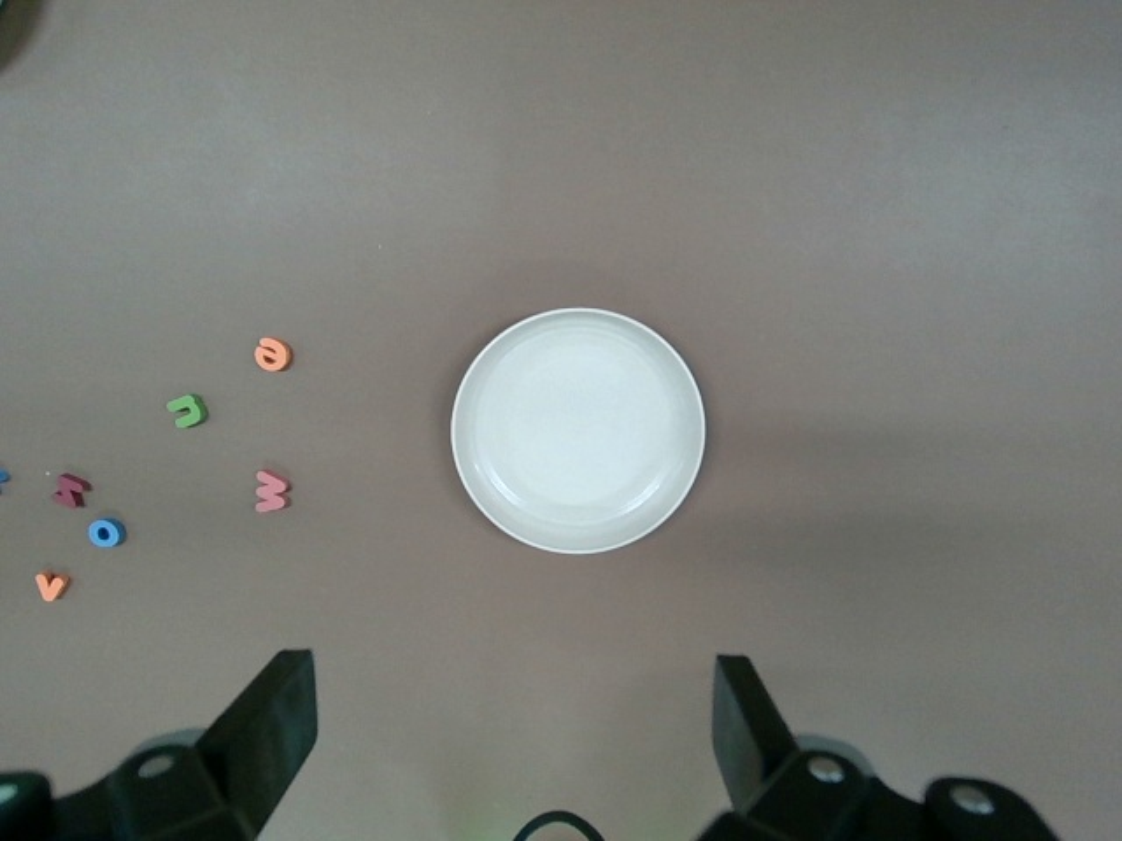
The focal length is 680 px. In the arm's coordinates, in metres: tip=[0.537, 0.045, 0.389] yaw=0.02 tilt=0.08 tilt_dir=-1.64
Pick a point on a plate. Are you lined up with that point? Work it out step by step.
Plate: at (579, 416)
Where the gripper would land: (550, 402)
Error right in the image ≈ 0.024 m
Error up in the image ≈ -0.011 m
Image right, in the arm's axes = (cos(yaw), sin(yaw)) = (cos(0.02), sin(0.02)) = (1.000, 0.020)
Image up, in the arm's axes = (-sin(yaw), cos(yaw)) = (-0.020, 1.000)
Move = error right · image right + error up · image up = 0.024 · (1.000, 0.020) + (-0.011) · (-0.020, 1.000) = (0.024, -0.011) m
Target = tip + move = (0.537, 0.045) + (0.024, -0.011) = (0.561, 0.034) m
Distance to move = √(0.024² + (-0.011)²) = 0.026 m
Lined up (within 0.02 m)? 0.026 ≥ 0.02, so no
